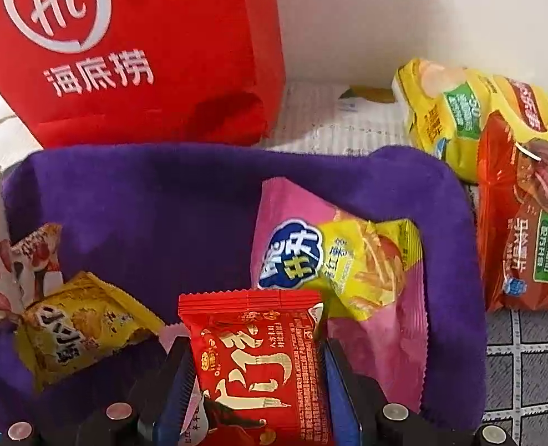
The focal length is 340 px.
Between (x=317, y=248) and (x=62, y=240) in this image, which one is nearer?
(x=317, y=248)

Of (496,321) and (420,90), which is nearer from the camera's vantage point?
(496,321)

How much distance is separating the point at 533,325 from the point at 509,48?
0.26 m

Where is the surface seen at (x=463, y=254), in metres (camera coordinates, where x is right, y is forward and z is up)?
(0.100, 0.159, -0.014)

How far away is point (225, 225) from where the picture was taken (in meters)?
0.21

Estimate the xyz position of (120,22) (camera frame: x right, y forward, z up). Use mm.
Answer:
(-87, 160, 120)

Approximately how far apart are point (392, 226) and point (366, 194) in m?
0.03

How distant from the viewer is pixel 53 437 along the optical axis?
5.9 centimetres

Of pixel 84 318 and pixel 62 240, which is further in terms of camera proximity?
pixel 62 240

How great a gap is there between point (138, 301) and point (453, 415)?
7.28 inches

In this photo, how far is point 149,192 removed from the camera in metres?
0.23

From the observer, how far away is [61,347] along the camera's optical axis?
140 millimetres

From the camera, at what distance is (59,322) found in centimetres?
13.6

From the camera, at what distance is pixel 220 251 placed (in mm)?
206

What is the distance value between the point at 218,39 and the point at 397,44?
7.29 inches

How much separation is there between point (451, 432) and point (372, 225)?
10.4 centimetres

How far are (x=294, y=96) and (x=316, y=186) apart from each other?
0.444 feet

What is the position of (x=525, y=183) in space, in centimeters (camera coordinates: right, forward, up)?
(14.3, 15.5, 2.7)

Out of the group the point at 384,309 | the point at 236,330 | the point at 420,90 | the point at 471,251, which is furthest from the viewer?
the point at 420,90

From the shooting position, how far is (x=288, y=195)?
17.9 centimetres

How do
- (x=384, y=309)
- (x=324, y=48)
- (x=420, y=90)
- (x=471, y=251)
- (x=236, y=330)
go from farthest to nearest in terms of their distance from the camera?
(x=324, y=48), (x=420, y=90), (x=471, y=251), (x=384, y=309), (x=236, y=330)

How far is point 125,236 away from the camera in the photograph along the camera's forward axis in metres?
0.22

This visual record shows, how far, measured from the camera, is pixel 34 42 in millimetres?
167
